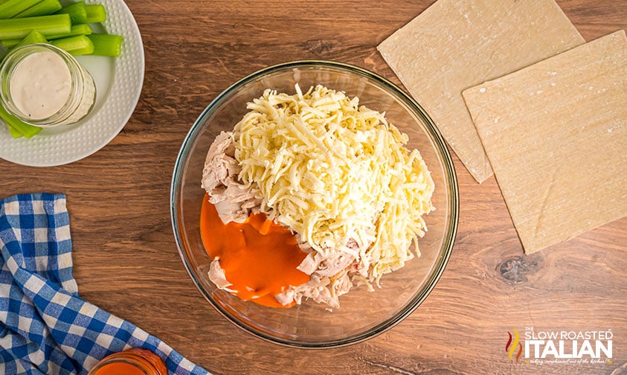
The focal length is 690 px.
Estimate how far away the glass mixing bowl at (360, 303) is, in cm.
63.3
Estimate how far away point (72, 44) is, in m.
0.64
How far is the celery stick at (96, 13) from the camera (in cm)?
64.2
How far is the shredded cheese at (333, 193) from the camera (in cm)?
54.8
